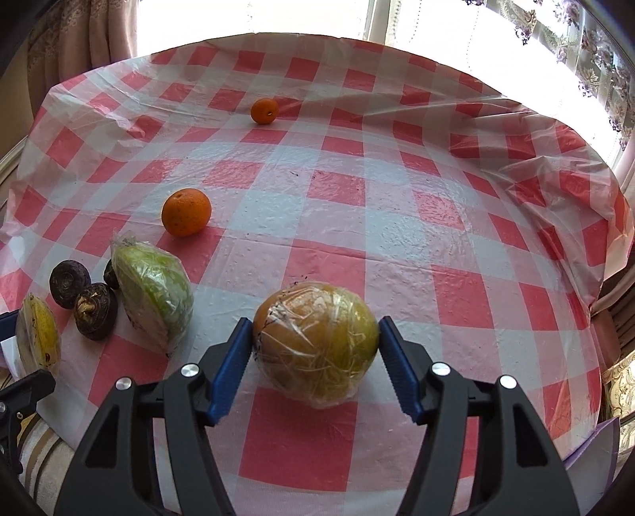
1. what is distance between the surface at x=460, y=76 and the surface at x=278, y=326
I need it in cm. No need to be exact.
57 centimetres or so.
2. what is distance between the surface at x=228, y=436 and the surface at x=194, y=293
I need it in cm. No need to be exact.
9 centimetres or so.
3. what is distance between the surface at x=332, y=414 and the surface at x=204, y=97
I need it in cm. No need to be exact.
50 centimetres or so.
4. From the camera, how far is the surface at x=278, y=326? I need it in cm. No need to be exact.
Roughly 10 centimetres.
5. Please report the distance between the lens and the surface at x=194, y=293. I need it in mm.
The surface at x=194, y=293 sits about 150 millimetres away.
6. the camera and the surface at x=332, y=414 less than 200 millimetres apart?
yes
